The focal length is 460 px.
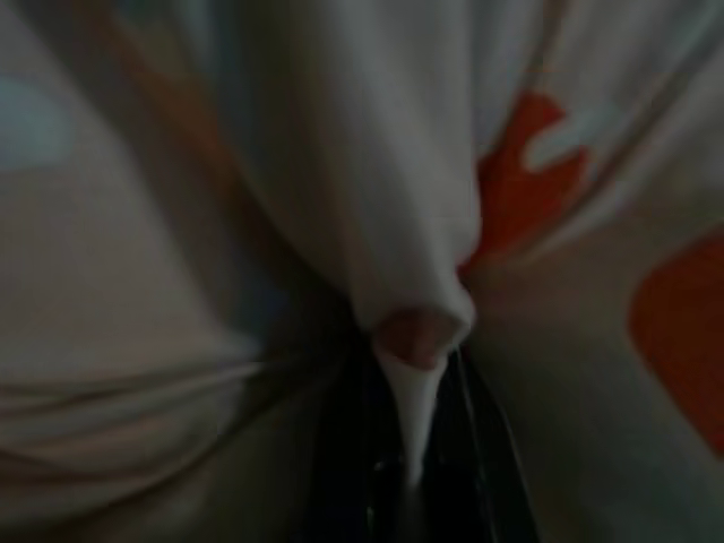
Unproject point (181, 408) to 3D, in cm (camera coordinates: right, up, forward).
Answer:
(-3.3, -2.4, 8.1)

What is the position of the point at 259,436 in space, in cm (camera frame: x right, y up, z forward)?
(-1.8, -2.9, 8.0)

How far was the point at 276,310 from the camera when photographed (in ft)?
0.26

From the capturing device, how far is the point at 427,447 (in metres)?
0.07

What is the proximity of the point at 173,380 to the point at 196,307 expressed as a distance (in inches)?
0.53

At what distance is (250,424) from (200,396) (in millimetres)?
11

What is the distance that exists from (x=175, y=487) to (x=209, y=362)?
22mm

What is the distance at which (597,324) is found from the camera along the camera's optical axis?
0.243 feet

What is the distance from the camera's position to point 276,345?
0.08 meters

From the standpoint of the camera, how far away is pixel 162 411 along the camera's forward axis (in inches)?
3.15

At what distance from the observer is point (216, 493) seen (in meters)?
0.08

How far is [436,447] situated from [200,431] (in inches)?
1.68

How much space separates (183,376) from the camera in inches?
3.18

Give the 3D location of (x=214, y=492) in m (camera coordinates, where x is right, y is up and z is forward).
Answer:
(-0.026, -0.038, 0.079)

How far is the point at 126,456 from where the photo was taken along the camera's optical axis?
7.7 centimetres

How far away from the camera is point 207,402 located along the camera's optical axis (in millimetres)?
83

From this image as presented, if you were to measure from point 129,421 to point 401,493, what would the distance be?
0.05 metres
